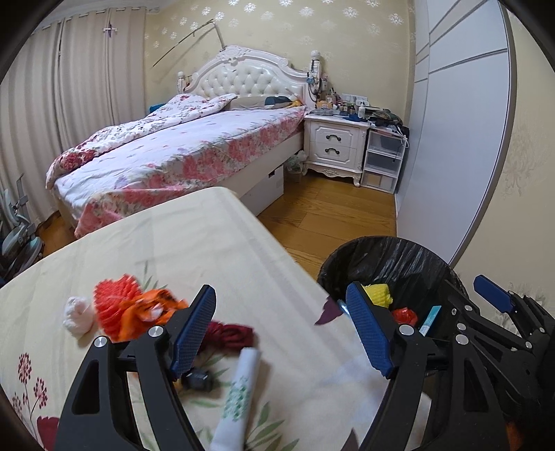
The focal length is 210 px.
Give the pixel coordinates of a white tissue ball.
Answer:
[78,316]

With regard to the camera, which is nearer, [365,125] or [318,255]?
[318,255]

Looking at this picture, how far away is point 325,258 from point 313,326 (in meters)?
0.967

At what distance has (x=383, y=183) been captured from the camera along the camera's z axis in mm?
1666

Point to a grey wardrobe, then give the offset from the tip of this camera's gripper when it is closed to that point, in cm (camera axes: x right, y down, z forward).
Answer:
(451, 139), offset (60.9, -36.8, 38.8)

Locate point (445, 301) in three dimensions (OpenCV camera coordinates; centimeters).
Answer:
(13.4, 5.5, 12.7)

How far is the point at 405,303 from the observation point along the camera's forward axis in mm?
334

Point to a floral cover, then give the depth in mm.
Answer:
[180,149], 699 mm

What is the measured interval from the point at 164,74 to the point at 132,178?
116.76 inches

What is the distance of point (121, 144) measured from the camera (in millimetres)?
965

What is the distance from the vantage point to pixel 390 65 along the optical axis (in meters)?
1.298

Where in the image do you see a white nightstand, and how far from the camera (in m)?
[335,146], 1.616 m

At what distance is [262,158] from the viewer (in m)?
1.193

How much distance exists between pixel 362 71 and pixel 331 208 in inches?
54.76

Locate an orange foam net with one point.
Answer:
[114, 305]

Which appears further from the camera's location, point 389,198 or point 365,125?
point 389,198

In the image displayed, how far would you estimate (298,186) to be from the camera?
1731 millimetres

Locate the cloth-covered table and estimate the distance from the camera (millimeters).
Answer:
(191, 243), 264 millimeters

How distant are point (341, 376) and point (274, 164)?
4.511 feet

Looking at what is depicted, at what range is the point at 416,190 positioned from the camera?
988mm

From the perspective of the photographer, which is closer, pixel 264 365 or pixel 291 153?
pixel 264 365

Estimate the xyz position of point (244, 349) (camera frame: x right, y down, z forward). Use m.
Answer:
(-0.027, 0.089, 0.143)

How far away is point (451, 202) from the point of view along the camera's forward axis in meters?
0.496
